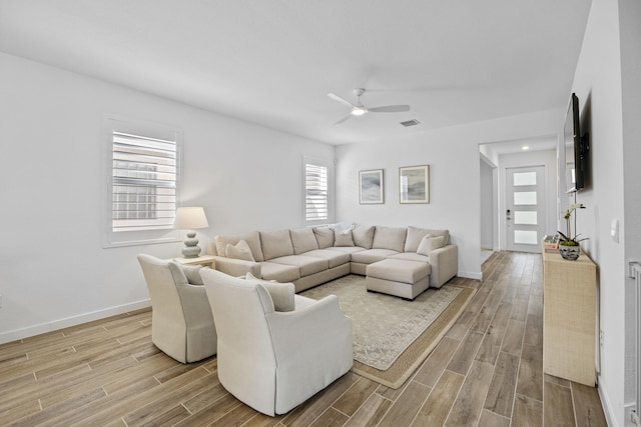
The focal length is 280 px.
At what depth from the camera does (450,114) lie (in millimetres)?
4496

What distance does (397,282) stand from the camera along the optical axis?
396 cm

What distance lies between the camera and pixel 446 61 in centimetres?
285

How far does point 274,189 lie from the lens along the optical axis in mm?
5414

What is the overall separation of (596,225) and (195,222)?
403 cm

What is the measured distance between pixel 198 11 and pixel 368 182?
4721 mm

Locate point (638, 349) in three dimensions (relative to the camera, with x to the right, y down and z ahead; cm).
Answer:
(151, 65, 133)

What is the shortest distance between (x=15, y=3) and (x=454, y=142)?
5.65 m

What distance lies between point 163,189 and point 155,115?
1.00 metres

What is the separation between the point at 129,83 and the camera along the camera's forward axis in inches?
133

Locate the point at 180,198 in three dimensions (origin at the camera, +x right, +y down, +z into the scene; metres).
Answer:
(-1.99, -0.21, 3.98)

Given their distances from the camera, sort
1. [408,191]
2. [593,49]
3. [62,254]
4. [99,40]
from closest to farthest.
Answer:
[593,49] < [99,40] < [62,254] < [408,191]

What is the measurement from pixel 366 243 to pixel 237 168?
2.98m

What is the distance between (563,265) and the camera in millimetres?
2143

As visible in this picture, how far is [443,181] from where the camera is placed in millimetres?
5309

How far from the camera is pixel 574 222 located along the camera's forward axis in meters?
3.20

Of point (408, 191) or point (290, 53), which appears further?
point (408, 191)

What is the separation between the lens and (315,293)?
425cm

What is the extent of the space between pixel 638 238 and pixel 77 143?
4743mm

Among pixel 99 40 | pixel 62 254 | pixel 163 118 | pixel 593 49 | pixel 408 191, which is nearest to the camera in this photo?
pixel 593 49

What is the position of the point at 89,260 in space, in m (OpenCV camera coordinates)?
(-2.66, 0.54, 3.22)

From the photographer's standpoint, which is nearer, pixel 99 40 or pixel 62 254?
pixel 99 40
